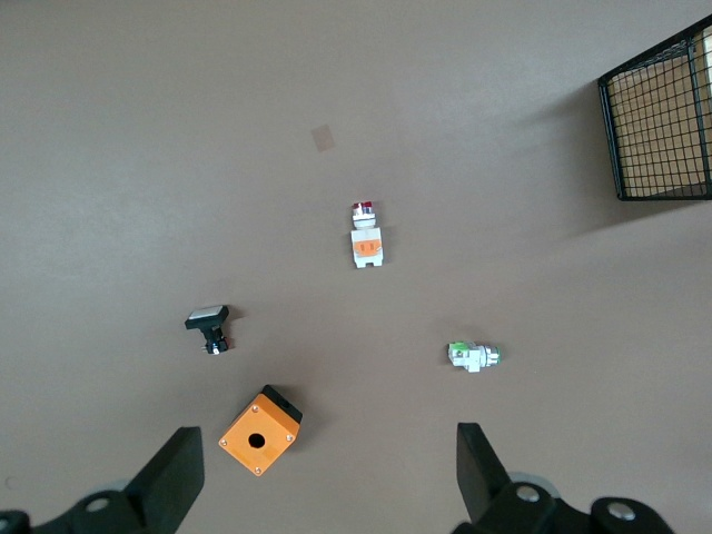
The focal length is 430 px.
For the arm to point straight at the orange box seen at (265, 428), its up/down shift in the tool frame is 0.174 m down.
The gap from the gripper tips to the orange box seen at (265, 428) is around 0.429 m.
